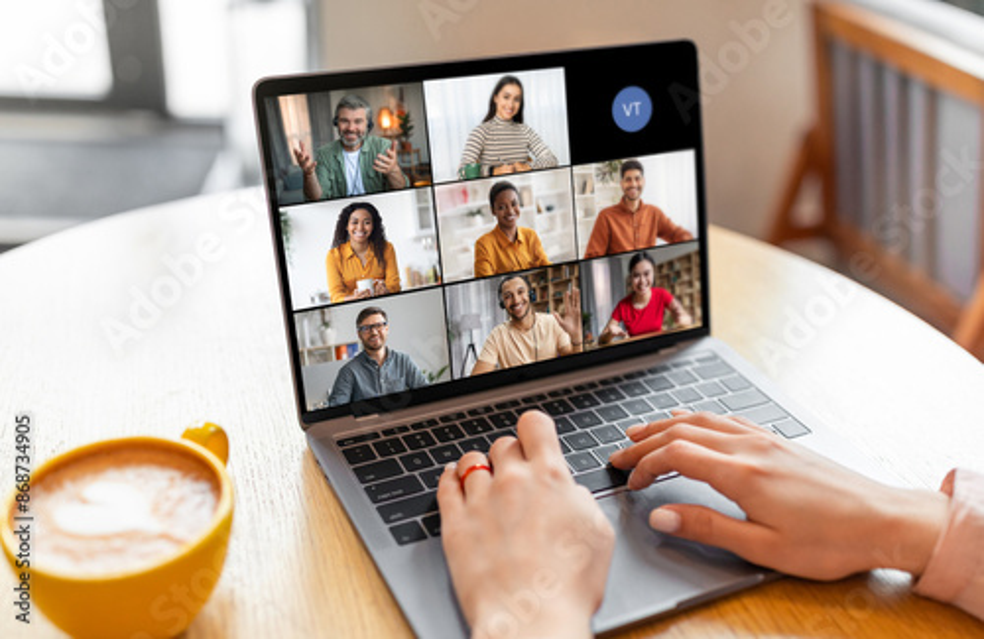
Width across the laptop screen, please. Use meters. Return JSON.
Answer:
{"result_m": 0.261}
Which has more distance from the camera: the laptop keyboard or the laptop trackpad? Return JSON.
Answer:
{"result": "laptop keyboard"}
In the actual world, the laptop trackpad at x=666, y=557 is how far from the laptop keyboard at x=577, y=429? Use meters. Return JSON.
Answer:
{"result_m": 0.136}
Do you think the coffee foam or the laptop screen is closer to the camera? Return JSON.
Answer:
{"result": "coffee foam"}
